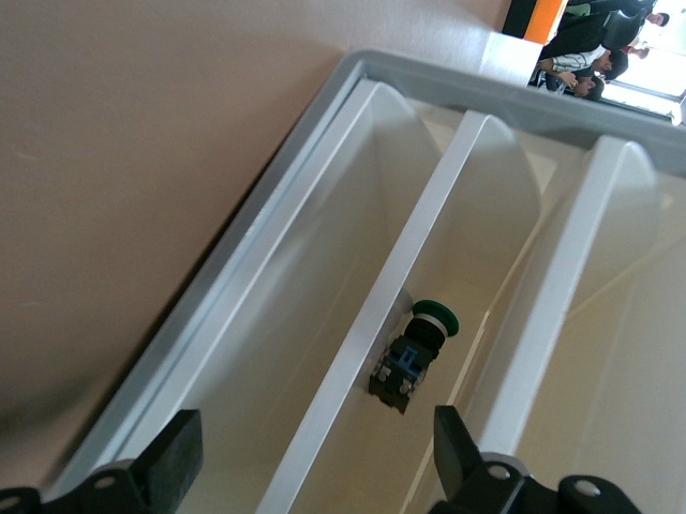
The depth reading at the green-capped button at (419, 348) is 292mm.
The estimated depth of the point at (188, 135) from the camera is 160mm.
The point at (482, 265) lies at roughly 360mm from the camera.
